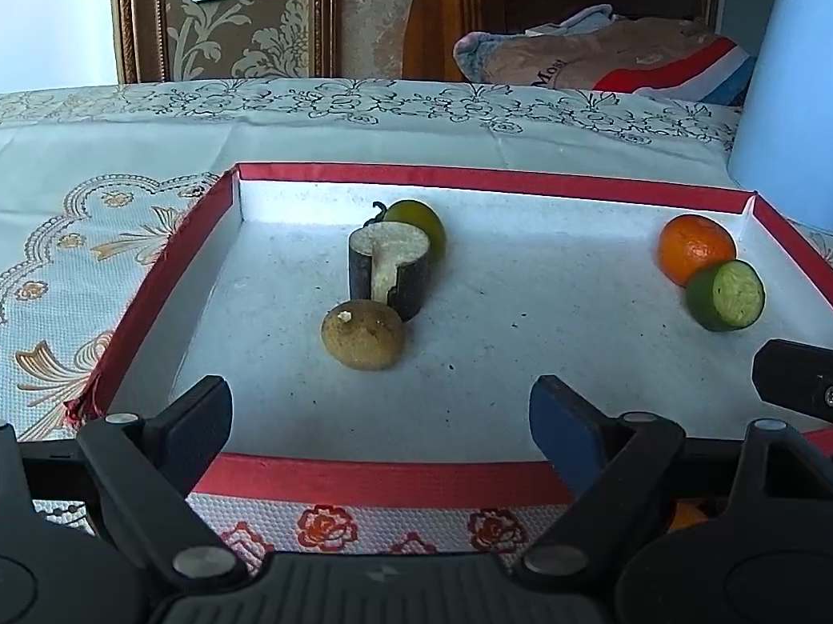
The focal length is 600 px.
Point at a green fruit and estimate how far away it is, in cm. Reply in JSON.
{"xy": [416, 222], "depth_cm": 27.8}
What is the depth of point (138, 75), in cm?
79.9
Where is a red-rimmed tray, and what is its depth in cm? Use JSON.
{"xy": [379, 479], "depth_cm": 15.9}
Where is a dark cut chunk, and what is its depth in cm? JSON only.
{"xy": [390, 270], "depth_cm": 24.3}
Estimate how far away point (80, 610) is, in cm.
4.8
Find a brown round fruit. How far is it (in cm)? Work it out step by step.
Pixel: (364, 334)
Edge pixels: (321, 335), (405, 335)
Apparent size = 405 - 321 = 84 px
Real size ≈ 3.2 cm
Depth = focal length · real size / apparent size = 600 · 3.2 / 84 = 22.9 cm
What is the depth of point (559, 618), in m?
0.05
